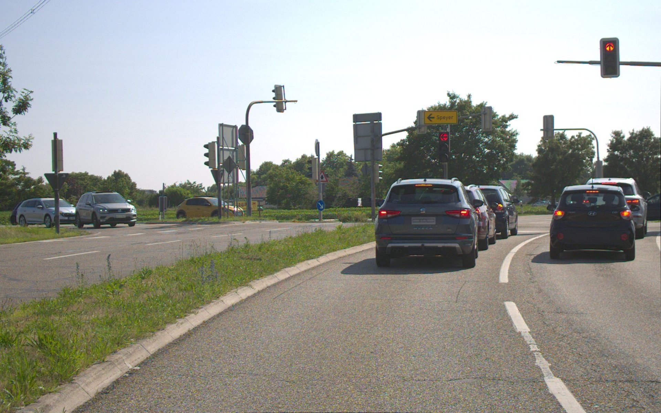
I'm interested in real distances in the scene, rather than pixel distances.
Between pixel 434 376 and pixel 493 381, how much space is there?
1.52 ft

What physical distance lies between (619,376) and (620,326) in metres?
3.35

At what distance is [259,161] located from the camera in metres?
54.6

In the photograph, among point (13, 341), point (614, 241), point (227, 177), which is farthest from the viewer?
point (227, 177)

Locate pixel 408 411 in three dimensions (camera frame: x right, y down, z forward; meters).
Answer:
(0.52, 1.36, 7.76)

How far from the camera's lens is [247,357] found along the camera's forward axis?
10218 mm

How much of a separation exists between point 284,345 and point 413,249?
10053 millimetres

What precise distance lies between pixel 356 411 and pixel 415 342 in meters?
3.38

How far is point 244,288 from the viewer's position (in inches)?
608

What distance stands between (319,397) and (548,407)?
1569 mm

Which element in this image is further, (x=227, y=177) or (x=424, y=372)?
(x=227, y=177)

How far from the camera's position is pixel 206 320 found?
12487 millimetres

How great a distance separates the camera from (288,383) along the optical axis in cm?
887

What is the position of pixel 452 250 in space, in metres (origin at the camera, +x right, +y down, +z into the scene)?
(2.14, 0.82, 20.42)

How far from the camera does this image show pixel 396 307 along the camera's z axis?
14.1 meters

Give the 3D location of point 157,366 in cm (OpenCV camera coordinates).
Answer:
(-139, 132, 956)

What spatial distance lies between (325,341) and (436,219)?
31.4 feet

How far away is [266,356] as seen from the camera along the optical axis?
10.2m

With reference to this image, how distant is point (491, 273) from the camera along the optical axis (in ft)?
63.6

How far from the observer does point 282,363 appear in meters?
9.74

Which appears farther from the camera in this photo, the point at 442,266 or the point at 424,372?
the point at 442,266

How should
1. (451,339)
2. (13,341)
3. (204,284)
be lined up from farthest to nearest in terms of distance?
1. (204,284)
2. (451,339)
3. (13,341)

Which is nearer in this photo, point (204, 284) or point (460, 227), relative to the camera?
point (204, 284)
